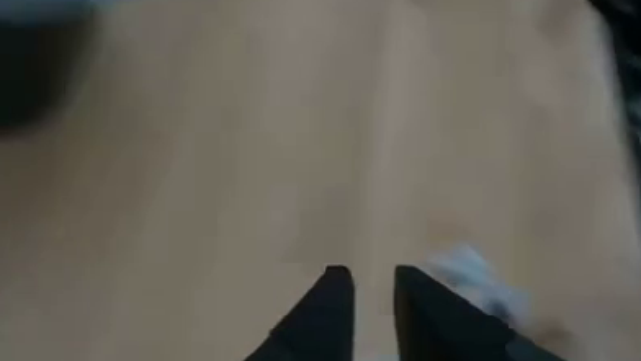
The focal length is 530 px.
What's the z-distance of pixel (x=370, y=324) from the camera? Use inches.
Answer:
12.1 in.
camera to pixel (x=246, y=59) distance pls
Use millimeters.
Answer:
379 mm.
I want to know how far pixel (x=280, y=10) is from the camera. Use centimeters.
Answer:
41.7 cm.
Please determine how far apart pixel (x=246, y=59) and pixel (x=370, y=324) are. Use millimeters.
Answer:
202 mm.
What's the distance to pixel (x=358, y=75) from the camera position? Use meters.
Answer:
0.409 m.
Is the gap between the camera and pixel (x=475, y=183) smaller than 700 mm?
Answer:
Yep.
